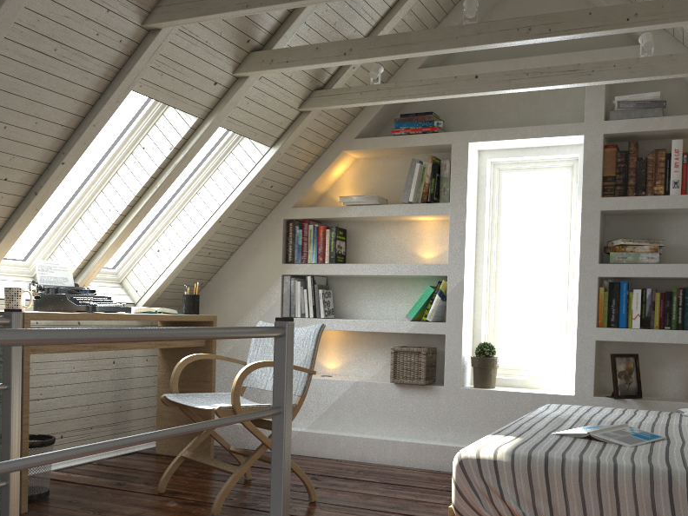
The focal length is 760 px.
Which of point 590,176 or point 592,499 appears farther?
point 590,176

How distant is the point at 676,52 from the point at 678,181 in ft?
2.03

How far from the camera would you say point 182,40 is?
313cm

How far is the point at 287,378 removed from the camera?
1.62 m

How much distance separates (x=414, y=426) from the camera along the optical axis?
4.17 meters

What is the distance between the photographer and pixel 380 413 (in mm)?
4268

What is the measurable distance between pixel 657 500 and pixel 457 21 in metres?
3.02

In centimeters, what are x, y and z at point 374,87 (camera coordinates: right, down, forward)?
(15, -83, 385)

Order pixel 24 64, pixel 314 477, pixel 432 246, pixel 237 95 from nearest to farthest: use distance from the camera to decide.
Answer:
pixel 24 64 < pixel 237 95 < pixel 314 477 < pixel 432 246

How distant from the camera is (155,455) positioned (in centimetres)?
428

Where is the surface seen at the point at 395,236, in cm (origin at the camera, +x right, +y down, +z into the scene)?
(31, -12, 453)

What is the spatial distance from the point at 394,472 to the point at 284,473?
2.49m

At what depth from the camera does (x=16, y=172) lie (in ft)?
10.1

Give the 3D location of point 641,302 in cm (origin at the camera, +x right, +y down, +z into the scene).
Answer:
(148, 22, 377)

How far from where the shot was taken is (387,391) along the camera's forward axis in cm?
426

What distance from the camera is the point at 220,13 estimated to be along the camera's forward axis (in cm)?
279

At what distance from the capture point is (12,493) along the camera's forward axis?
6.38 ft

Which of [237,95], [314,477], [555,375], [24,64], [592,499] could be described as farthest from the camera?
[555,375]

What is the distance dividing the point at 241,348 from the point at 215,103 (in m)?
1.69

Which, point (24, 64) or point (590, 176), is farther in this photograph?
point (590, 176)

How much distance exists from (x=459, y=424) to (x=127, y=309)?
183 centimetres

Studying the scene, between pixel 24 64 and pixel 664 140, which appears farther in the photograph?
pixel 664 140

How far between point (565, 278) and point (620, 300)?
48 centimetres
